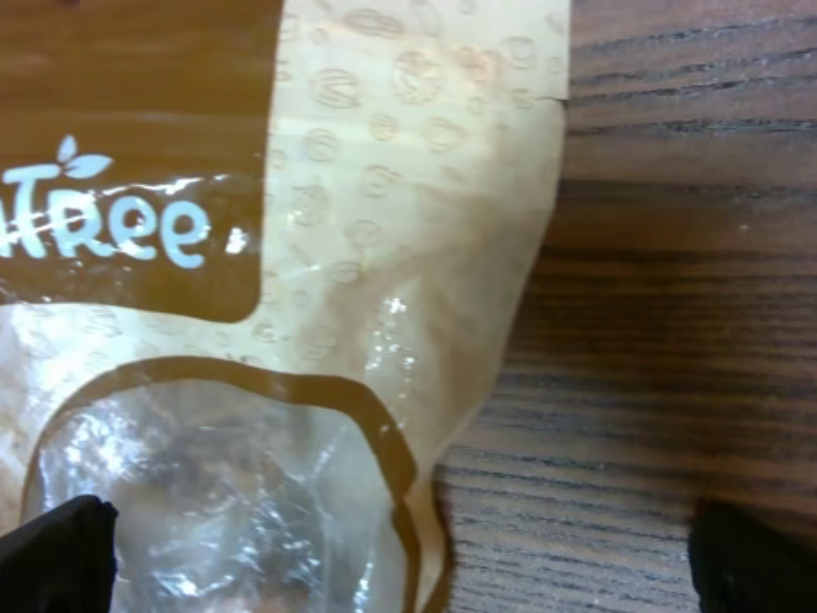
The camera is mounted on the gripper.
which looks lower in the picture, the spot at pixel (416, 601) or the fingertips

In the picture, the spot at pixel (416, 601) appears lower than the fingertips.

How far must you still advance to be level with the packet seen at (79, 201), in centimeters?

Something like 2.1 cm.

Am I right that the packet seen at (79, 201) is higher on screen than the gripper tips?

Yes.

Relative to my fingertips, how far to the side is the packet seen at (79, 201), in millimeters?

Should be 55 mm to the left.

